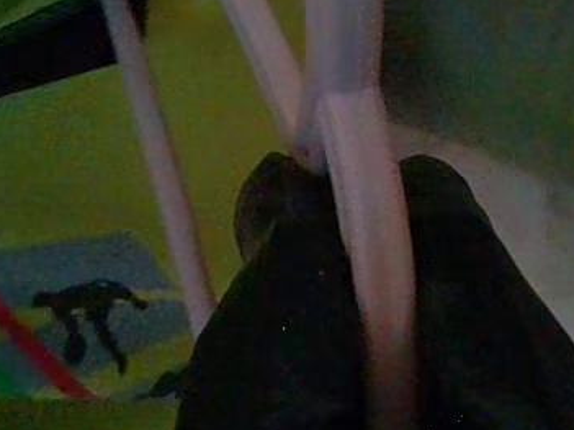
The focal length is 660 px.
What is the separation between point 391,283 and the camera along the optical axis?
0.213ft

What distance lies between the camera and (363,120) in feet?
0.220

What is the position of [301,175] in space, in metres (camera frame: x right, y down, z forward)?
(0.002, -0.005, 0.078)

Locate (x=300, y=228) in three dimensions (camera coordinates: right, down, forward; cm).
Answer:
(0.1, 0.1, 7.0)

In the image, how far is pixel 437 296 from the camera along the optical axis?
0.210 feet

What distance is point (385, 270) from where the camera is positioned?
0.065m

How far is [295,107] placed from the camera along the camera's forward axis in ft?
0.269

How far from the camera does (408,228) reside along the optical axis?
0.066m

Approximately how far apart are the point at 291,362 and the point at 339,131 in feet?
0.077

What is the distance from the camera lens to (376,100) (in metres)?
0.068

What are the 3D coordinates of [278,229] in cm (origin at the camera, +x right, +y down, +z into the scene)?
(-0.1, 0.1, 7.0)

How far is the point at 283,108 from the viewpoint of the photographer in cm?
8.4

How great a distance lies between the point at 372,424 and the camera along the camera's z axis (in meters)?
0.064

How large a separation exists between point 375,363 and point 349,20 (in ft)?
0.109
